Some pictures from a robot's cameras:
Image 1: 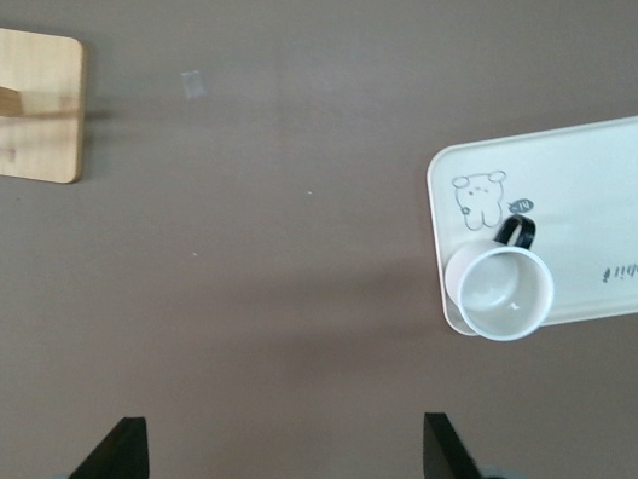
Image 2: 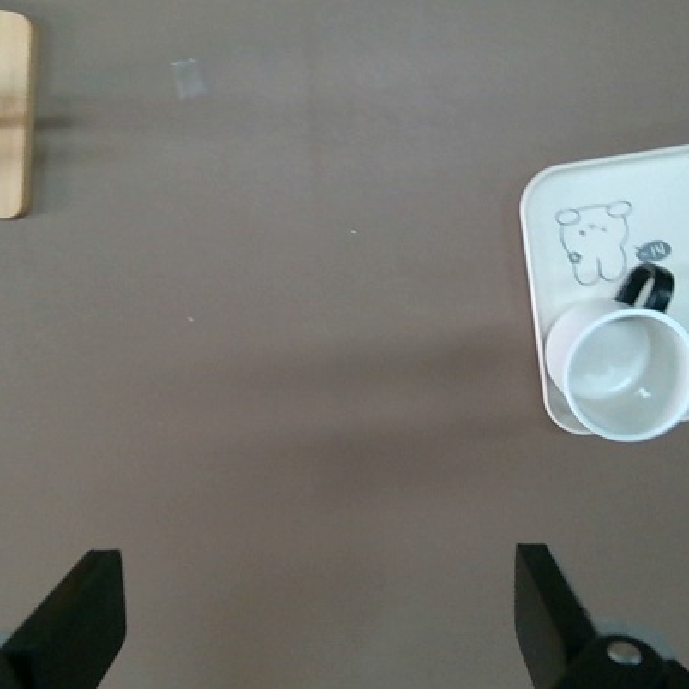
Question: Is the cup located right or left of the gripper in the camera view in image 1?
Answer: Right

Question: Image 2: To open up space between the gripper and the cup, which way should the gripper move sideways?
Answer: Left

